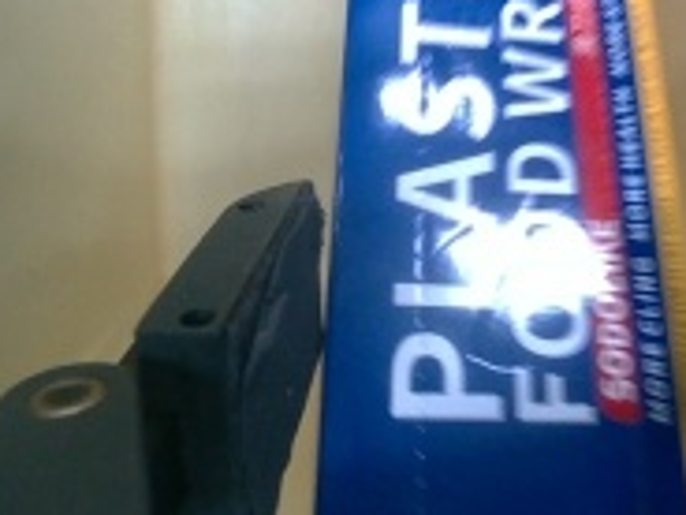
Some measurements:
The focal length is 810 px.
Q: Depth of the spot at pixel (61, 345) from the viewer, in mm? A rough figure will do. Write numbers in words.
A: One hundred eighty-four millimetres.
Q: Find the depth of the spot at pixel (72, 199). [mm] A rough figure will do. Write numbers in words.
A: One hundred ninety millimetres.
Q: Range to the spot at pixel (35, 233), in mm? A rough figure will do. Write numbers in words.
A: One hundred sixty-eight millimetres.
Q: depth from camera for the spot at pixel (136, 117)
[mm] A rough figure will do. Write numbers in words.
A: Two hundred forty-six millimetres.
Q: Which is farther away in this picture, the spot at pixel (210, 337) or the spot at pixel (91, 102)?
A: The spot at pixel (91, 102).
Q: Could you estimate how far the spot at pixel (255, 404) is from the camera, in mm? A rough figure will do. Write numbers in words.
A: Seventy-eight millimetres.
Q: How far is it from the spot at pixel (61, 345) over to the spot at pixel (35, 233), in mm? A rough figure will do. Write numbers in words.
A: Twenty-eight millimetres.
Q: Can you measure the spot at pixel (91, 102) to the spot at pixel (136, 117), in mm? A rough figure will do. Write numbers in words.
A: Forty-two millimetres.
